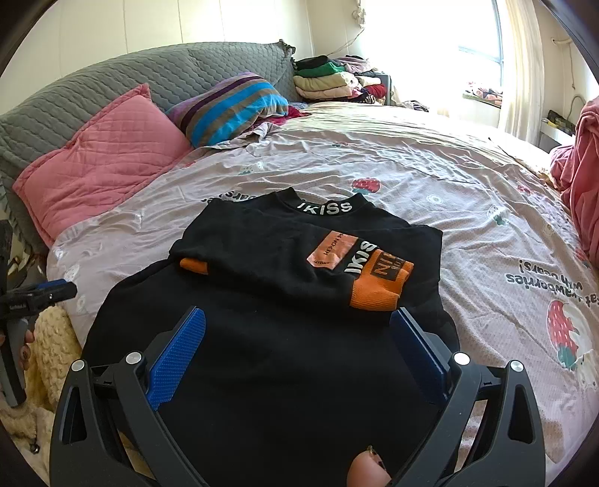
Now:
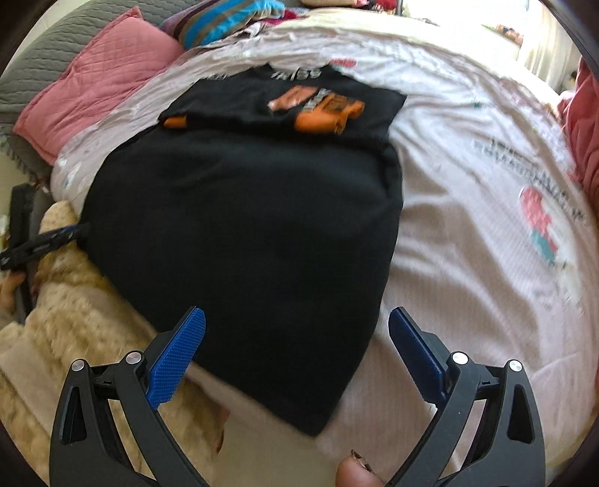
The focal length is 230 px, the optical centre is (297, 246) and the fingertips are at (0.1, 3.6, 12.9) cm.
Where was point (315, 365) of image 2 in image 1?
out of view
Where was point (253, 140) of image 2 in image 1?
[301, 321]
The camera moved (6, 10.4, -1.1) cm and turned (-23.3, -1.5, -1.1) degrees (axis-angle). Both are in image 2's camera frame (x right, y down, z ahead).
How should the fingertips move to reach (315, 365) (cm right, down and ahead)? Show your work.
In image 1: out of view, so can't triangulate
Depth by eye ≈ 13.5 cm
Right of the camera ≈ 1.1 cm
Down from the camera ≈ 7.7 cm
From the fingertips = (right, down, depth) - fingertips = (1.1, 7.7, 13.5) - (0.1, 3.6, 12.9) = (1.0, 4.1, 0.6) cm
Between the fingers? no
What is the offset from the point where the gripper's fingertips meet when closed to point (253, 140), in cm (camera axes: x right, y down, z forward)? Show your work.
In image 1: (301, 321)
Lens distortion: too large to triangulate
Depth by eye ≈ 24.4 cm
Right of the camera ≈ -5.2 cm
Down from the camera ≈ -12.3 cm
From the fingertips = (right, down, depth) - fingertips = (-5.2, -12.3, 24.4) - (0.1, 3.6, 12.9) = (-5.3, -15.9, 11.5) cm
Between the fingers? no
